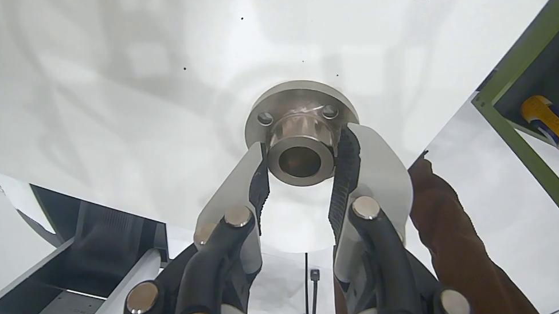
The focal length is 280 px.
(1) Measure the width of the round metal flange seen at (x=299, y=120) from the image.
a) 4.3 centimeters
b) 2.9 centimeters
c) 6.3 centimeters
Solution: a)
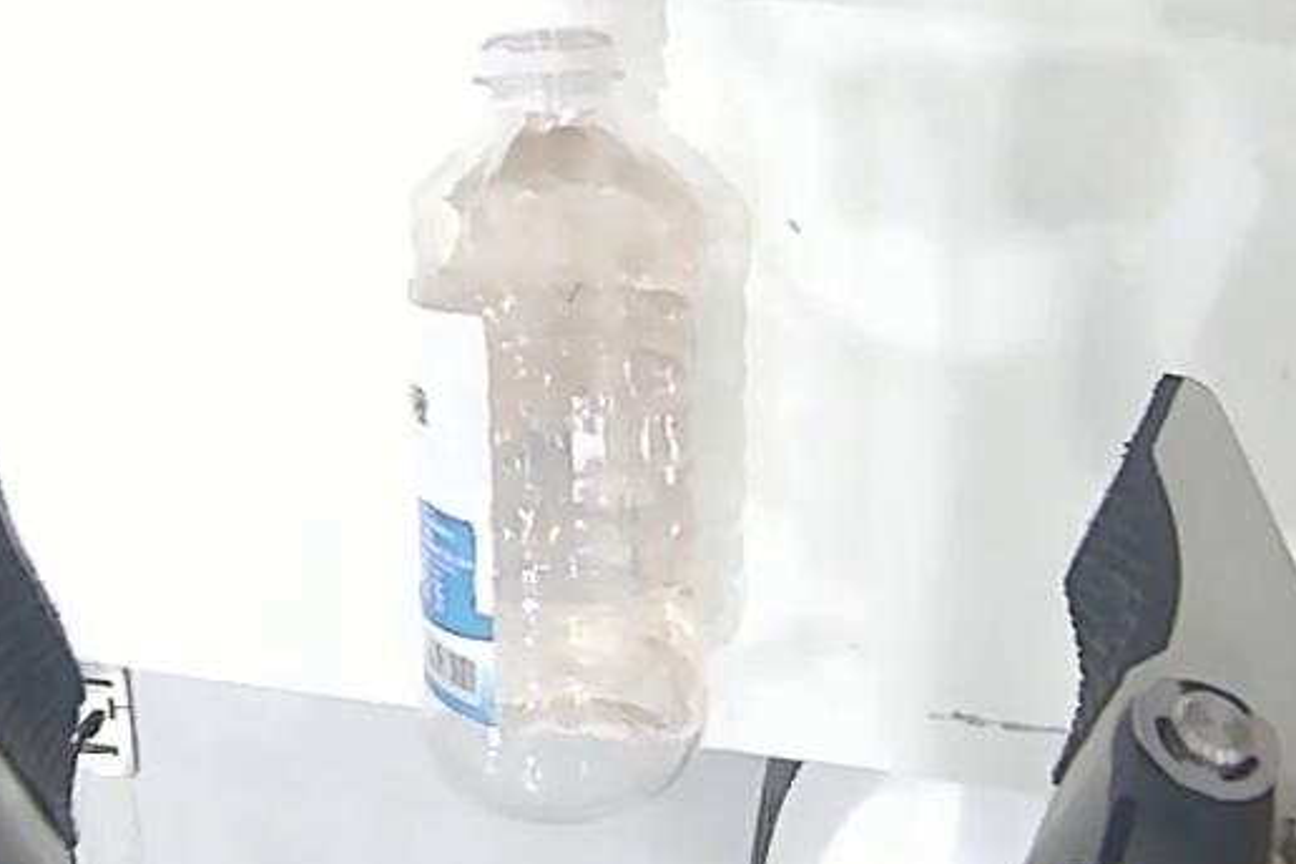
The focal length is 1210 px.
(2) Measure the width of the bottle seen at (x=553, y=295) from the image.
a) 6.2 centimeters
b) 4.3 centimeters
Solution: a)
